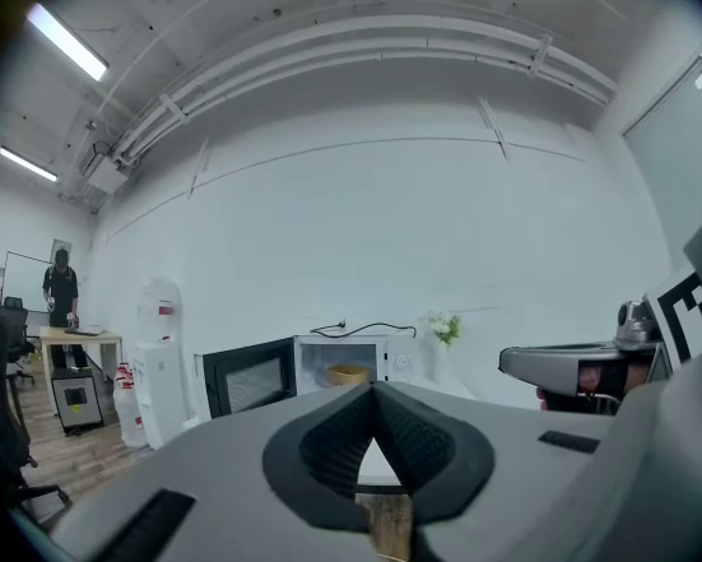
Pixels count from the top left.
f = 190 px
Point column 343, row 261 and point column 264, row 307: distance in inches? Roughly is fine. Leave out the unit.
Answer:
22
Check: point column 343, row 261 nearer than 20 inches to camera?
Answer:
Nope
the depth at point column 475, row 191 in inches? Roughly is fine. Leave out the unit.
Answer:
37
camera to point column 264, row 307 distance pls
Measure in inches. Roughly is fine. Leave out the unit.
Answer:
44
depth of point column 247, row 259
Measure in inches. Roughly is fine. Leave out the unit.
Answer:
48
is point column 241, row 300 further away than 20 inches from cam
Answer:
Yep
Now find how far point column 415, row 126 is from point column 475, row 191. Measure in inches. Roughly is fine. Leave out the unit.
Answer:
26
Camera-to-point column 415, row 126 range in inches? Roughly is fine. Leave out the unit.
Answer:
43
